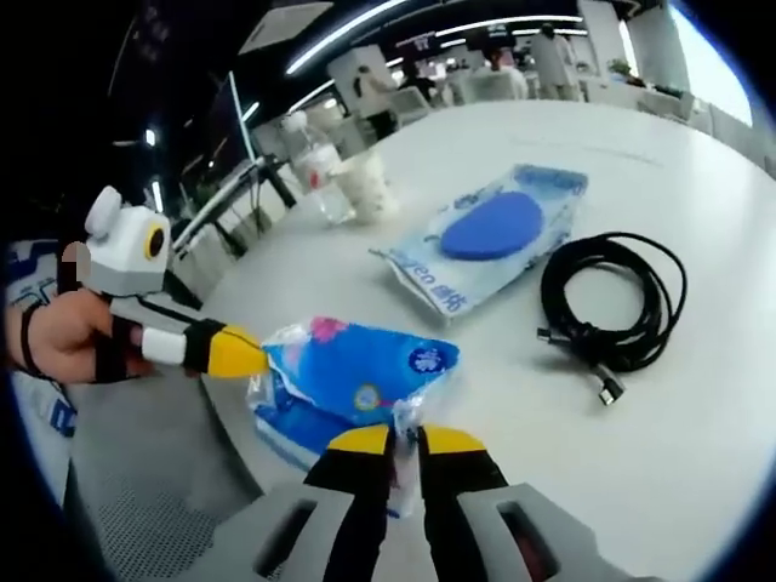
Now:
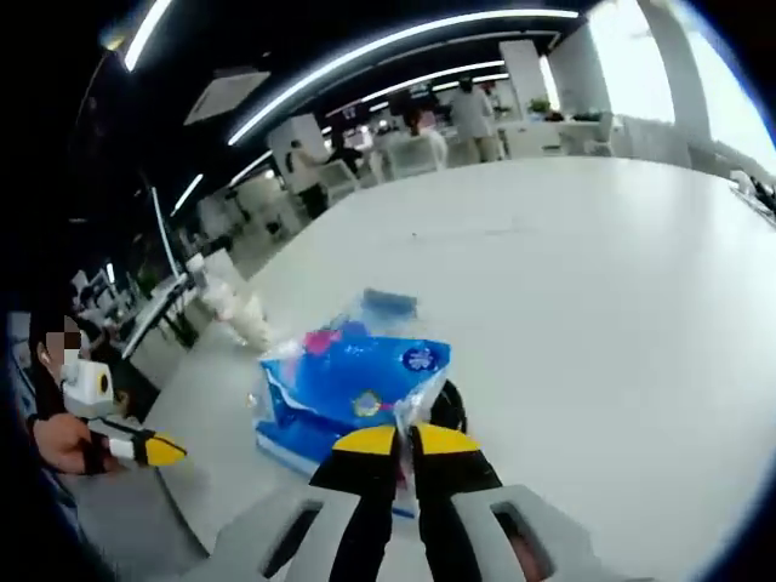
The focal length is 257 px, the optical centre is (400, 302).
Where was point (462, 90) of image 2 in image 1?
[544, 35]
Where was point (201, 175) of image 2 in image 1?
[258, 103]
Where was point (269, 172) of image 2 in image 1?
[330, 101]
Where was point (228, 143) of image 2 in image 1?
[286, 72]
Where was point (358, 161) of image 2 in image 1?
[431, 91]
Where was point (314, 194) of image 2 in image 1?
[383, 120]
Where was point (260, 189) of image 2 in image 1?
[319, 118]
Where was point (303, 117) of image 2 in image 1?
[368, 48]
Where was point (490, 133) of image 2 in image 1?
[571, 83]
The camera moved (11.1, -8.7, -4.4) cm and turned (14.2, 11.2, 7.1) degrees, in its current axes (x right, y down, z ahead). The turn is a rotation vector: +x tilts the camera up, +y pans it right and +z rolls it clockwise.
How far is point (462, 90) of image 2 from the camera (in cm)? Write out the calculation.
Same point in image 1: (544, 35)
Lens distortion: too large to triangulate
Depth by eye ≈ 184.7 cm
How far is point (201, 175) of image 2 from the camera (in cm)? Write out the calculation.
Same point in image 1: (258, 103)
Lens distortion: too large to triangulate
Depth by eye ≈ 329.8 cm
